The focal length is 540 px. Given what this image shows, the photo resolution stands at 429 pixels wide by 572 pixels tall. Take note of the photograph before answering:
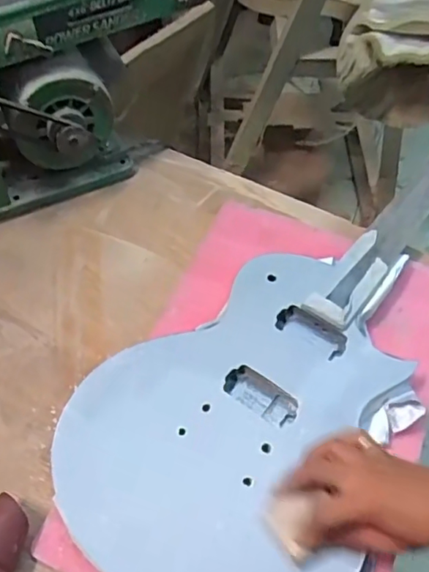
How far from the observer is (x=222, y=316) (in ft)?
2.098

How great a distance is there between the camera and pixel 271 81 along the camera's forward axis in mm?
1254

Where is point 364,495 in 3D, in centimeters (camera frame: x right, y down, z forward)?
(12.5, 17.5, 45.2)

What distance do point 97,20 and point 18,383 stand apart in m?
0.443

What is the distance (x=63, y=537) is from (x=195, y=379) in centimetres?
21.2

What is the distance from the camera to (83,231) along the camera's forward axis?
0.773 metres

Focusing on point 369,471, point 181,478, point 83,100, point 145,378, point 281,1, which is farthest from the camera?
point 281,1

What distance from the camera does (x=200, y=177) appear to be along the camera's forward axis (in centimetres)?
84.4

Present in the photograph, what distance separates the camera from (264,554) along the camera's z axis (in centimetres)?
48.6

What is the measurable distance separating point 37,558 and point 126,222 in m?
0.458

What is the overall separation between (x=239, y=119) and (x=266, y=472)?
1466mm

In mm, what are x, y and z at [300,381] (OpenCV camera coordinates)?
(91, 103, 582)

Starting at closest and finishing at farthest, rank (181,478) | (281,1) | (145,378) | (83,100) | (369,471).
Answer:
1. (369,471)
2. (181,478)
3. (145,378)
4. (83,100)
5. (281,1)

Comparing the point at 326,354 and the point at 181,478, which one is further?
the point at 326,354

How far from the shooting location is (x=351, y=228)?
78.5 cm

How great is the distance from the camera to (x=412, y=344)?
67.4 cm

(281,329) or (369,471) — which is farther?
(281,329)

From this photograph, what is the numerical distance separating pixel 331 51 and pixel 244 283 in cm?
71.8

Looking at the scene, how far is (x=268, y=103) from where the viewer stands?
1.313 m

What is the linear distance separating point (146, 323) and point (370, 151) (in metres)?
1.353

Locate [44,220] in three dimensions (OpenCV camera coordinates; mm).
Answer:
(-250, -96, 781)

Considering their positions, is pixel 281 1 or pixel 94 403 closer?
pixel 94 403

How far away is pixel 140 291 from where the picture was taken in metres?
0.711
